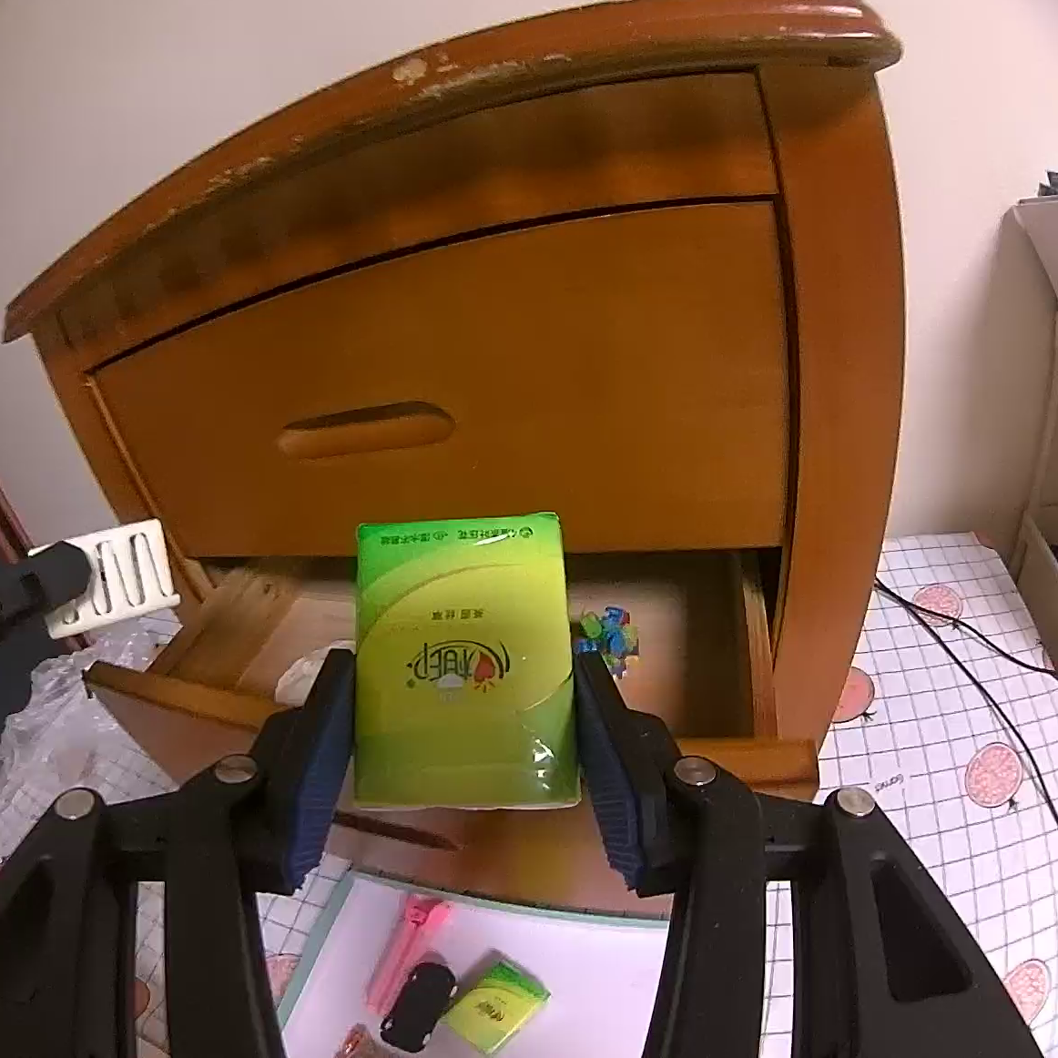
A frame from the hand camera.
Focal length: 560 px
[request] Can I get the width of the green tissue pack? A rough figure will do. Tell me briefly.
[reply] Somewhere near 44 millimetres.
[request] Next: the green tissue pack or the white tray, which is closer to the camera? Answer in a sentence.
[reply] The green tissue pack is nearer.
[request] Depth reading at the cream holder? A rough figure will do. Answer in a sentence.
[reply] The depth is 166 millimetres.
